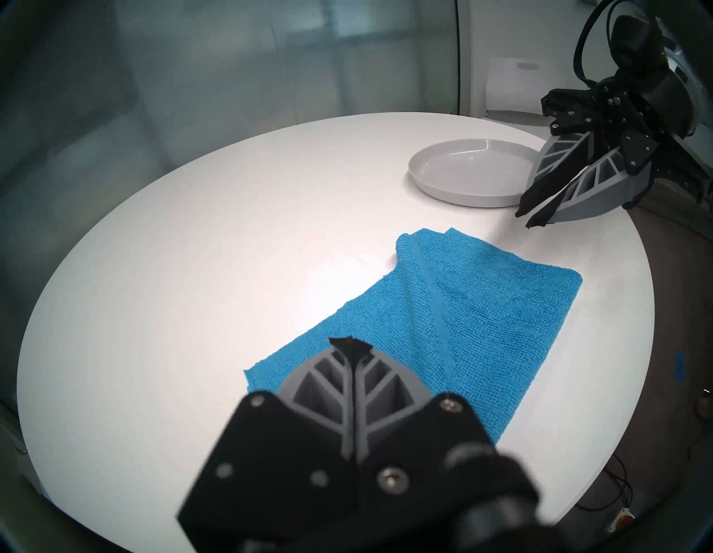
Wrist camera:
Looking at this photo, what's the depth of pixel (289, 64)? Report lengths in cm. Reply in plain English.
I'd estimate 83.1cm.

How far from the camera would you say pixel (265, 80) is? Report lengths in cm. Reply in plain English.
Somewhere near 79.9cm.

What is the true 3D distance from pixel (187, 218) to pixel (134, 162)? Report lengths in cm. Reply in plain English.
I get 46.6cm.

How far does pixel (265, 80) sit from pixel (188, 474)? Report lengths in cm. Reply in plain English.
approx 101.7cm

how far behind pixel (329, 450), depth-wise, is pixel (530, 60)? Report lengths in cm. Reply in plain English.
120.0cm.

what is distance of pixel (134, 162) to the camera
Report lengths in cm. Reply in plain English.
Around 63.6cm.

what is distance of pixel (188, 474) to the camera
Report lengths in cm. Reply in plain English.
Around 13.8cm.

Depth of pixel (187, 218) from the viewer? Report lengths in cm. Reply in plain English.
The depth is 39.7cm.

